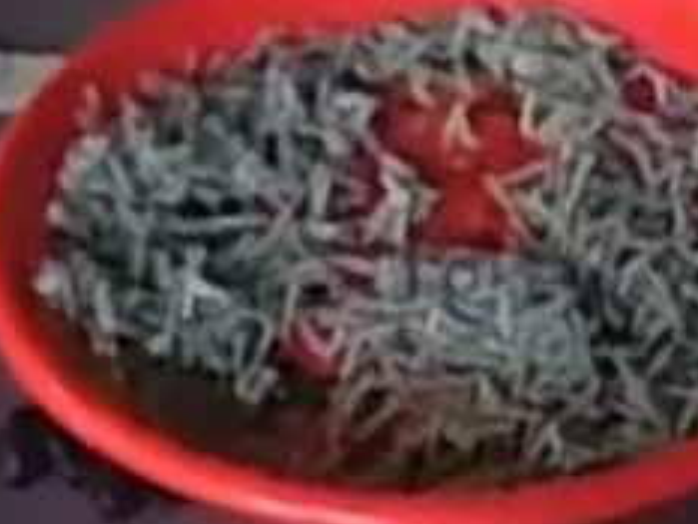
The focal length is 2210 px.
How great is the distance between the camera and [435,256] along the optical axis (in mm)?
585

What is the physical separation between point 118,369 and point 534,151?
146mm

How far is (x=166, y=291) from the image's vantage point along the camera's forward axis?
0.566 m

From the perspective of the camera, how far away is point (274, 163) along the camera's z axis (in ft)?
2.029

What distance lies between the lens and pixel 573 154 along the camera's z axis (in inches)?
24.52

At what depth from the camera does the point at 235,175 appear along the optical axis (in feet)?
2.010

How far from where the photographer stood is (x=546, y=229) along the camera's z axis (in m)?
0.598

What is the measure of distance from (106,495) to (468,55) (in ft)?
0.652

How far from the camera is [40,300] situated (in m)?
0.560

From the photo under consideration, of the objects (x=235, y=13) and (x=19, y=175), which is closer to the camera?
(x=19, y=175)

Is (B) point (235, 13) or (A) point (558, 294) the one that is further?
(B) point (235, 13)

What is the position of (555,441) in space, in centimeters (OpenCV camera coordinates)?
(5.0, 4.3, 53.1)

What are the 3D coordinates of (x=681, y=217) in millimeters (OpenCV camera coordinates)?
(90, -12, 594)

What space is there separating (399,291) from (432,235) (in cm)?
2.8

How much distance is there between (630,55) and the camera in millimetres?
655

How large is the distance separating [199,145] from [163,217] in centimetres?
3.1

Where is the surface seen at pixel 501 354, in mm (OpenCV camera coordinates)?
(38, 23, 551)

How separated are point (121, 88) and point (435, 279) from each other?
4.71 inches

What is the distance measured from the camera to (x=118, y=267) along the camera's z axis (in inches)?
22.77

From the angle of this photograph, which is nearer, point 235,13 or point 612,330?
point 612,330
